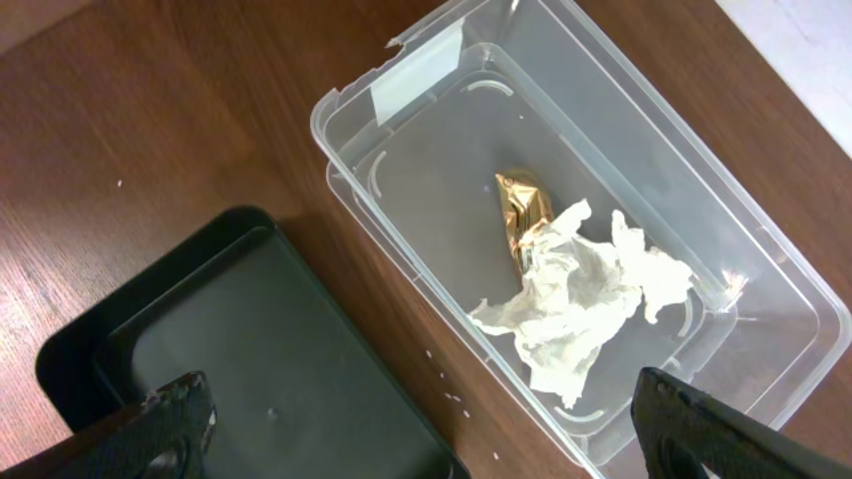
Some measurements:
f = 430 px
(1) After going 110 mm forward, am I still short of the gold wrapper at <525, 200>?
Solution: Yes.
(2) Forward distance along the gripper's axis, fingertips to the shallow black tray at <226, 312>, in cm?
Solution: 20.6
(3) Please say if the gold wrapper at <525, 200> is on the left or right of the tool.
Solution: right
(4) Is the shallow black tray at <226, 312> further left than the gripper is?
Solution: Yes.
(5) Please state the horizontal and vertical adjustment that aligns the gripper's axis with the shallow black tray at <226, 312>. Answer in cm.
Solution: left 15.6 / down 12.6
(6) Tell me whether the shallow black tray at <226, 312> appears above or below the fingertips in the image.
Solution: Above.
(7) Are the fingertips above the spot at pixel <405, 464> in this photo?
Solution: Yes.
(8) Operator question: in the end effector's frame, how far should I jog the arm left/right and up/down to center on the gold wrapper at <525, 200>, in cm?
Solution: right 7.5 / down 4.6
